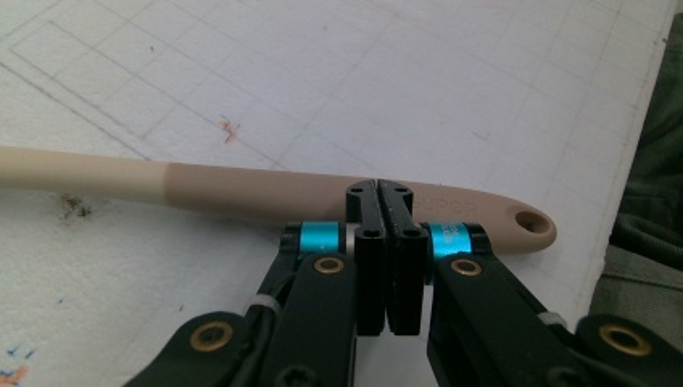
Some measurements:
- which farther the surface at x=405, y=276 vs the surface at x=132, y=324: The surface at x=132, y=324.
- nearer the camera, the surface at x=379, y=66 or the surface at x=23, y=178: The surface at x=23, y=178.
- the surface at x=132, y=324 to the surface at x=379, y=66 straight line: 137 millimetres.
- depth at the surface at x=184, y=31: 154 millimetres.
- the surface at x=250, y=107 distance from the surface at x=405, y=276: 100 millimetres.
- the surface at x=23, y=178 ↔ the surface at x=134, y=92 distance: 50 millimetres.
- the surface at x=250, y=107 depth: 142 millimetres.
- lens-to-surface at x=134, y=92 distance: 139 millimetres.
